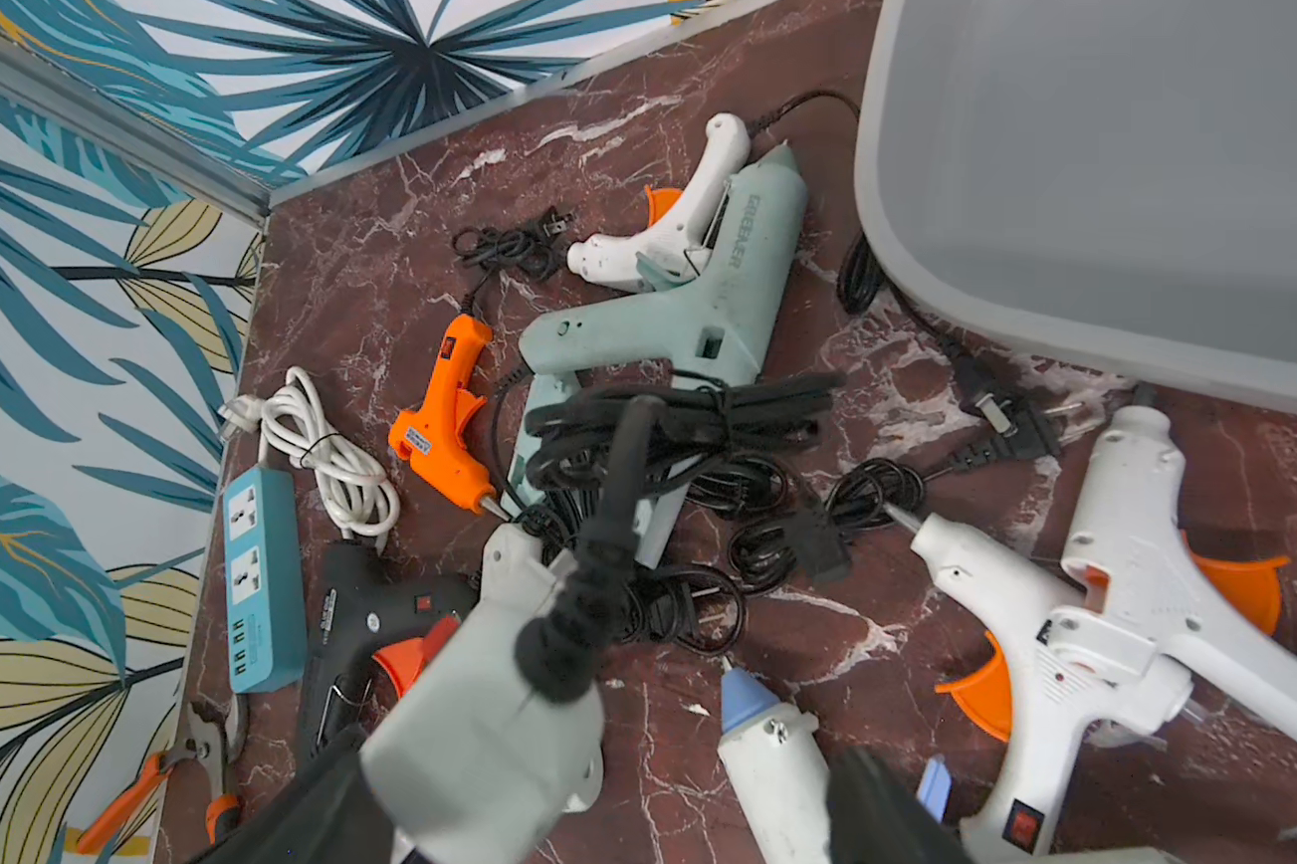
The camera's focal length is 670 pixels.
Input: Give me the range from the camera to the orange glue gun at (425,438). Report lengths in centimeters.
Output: I'd say 47.2 cm.
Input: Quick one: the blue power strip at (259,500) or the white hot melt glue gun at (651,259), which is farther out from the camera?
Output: The blue power strip is further away.
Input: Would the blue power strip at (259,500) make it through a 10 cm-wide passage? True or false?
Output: True.
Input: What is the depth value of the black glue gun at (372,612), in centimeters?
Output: Roughly 44.1 cm from the viewpoint.
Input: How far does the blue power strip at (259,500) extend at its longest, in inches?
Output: Looks like 6.3 in.
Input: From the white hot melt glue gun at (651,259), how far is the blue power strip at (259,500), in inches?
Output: Roughly 14.4 in.
